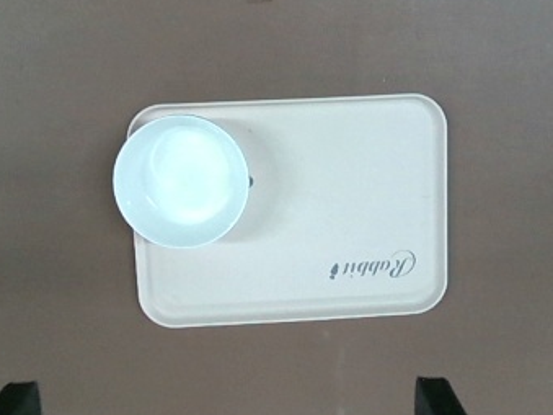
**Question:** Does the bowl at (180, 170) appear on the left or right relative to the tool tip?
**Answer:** left

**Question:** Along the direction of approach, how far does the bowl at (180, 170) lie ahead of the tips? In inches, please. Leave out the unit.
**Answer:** 16.9

